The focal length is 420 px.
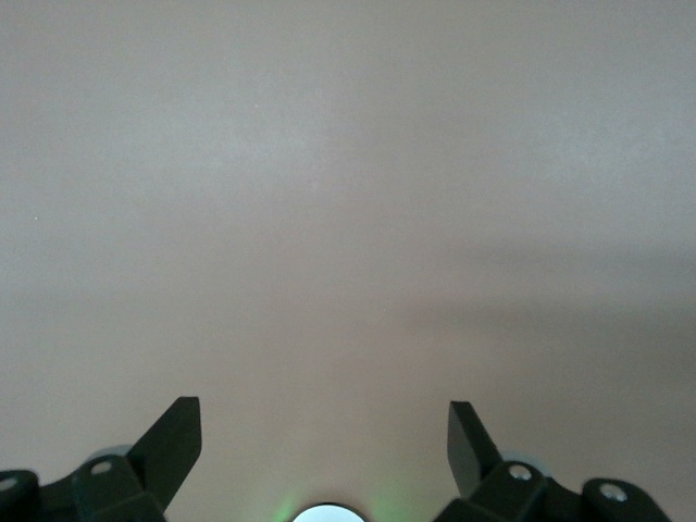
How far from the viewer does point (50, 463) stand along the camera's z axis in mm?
708

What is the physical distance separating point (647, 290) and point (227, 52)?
687mm

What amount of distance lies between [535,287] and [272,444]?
476 millimetres

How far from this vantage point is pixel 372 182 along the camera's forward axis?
601 mm

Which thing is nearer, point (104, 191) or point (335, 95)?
point (335, 95)

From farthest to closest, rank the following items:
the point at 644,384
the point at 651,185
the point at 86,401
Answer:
1. the point at 86,401
2. the point at 644,384
3. the point at 651,185

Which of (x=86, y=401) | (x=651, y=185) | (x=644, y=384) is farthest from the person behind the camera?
(x=86, y=401)

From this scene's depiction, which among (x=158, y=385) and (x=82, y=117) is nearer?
(x=82, y=117)

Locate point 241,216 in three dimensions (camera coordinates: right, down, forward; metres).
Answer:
(-0.161, -0.072, 0.621)

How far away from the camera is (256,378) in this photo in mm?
661

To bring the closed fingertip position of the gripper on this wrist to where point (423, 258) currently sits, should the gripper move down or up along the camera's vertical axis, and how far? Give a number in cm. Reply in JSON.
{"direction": "up", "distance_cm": 7.3}

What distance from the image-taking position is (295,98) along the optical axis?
589 millimetres

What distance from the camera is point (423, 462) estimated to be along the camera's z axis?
2.191 ft

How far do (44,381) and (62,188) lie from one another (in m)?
0.32

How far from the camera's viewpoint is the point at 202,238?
0.63 metres

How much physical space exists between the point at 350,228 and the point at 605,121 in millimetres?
378

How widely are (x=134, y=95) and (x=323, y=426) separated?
22.52 inches

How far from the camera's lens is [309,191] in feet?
2.00

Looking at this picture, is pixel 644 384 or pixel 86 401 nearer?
pixel 644 384

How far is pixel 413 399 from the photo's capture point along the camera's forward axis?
65.1cm

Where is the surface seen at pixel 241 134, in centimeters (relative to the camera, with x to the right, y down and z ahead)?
(-15.6, -18.8, 60.1)

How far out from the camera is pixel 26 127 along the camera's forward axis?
2.024 feet

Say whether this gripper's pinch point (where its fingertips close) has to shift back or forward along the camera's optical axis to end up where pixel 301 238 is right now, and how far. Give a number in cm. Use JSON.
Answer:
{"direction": "forward", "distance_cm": 45.6}

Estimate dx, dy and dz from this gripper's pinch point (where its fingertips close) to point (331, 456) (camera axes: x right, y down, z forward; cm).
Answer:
(-2.2, 24.4, 51.2)

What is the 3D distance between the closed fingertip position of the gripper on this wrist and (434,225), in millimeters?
476

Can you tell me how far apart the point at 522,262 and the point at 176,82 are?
1.830ft

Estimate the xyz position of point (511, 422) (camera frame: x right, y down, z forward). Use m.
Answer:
(0.247, 0.242, 0.647)
